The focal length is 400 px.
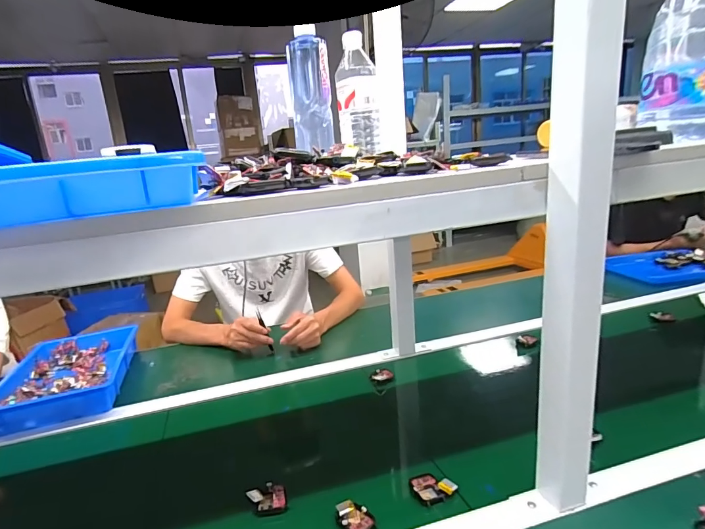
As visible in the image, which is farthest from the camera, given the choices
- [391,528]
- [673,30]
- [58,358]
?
[58,358]

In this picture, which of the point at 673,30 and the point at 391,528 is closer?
the point at 391,528

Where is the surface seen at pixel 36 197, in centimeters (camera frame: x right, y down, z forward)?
(-23.9, -5.1, 27.7)

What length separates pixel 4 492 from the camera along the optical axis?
1015mm

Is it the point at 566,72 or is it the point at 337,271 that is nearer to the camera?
the point at 566,72

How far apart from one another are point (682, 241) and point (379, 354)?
3.794ft

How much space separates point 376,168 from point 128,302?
2.573 m

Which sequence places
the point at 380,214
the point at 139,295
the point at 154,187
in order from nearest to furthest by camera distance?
the point at 154,187 → the point at 380,214 → the point at 139,295

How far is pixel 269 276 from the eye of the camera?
1154mm

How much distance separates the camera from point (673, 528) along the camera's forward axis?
480 millimetres

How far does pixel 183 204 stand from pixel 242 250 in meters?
0.064

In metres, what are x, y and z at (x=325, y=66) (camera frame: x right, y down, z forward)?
(-0.042, -0.294, 0.588)

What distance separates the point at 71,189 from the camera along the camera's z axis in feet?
0.943

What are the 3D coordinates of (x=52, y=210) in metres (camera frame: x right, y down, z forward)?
(-0.234, -0.042, 0.287)

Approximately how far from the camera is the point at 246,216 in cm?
35.2

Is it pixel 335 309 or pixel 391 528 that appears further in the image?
pixel 335 309

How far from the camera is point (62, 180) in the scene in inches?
11.12

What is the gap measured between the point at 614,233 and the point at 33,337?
2.879 meters

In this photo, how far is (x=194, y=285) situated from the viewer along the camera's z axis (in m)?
1.096

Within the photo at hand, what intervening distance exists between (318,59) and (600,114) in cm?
37.4

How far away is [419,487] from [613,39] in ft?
1.769

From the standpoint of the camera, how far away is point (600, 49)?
0.378 meters

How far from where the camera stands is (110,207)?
0.997 feet
